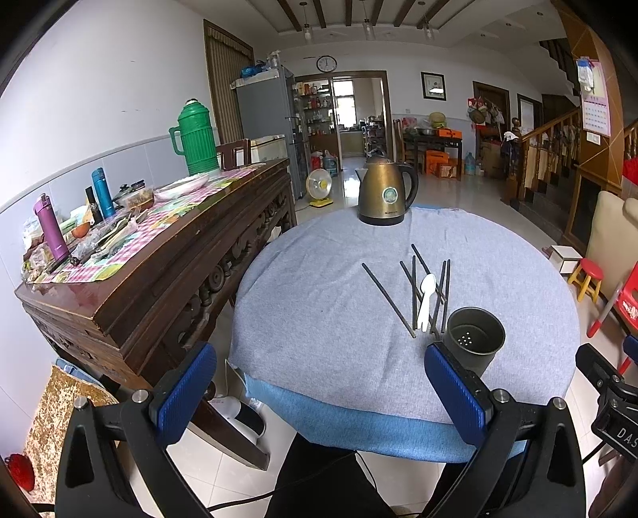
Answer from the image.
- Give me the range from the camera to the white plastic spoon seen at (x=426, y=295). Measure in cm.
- Around 44.1 centimeters.
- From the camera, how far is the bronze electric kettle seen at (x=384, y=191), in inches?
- I'd say 26.5 inches.
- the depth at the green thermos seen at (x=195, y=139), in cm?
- The green thermos seen at (x=195, y=139) sits about 69.0 centimeters away.
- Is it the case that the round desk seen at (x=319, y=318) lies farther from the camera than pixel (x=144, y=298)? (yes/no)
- Yes.
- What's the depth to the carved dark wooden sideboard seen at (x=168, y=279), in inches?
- 13.0 inches, roughly.
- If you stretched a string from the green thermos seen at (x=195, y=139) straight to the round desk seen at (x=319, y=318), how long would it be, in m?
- Roughly 0.746 meters.
